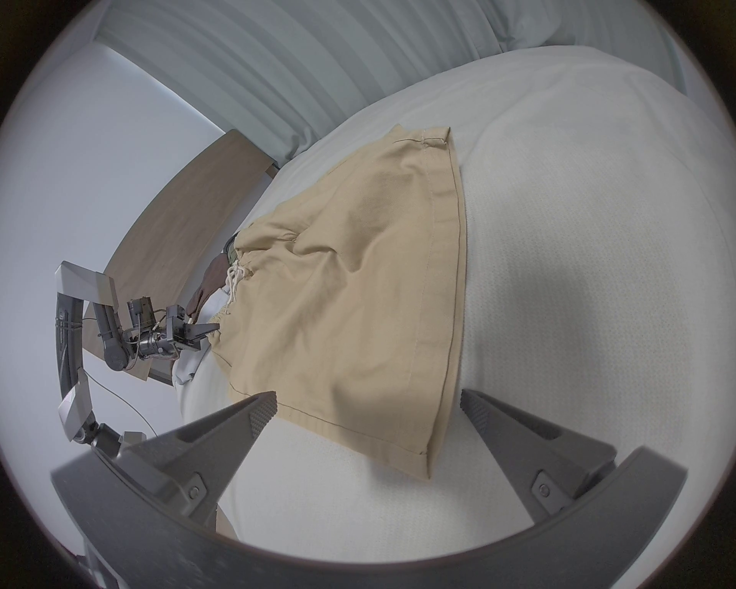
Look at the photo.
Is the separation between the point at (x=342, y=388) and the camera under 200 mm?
Yep
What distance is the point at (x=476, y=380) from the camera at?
86 mm
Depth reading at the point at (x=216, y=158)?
866 mm
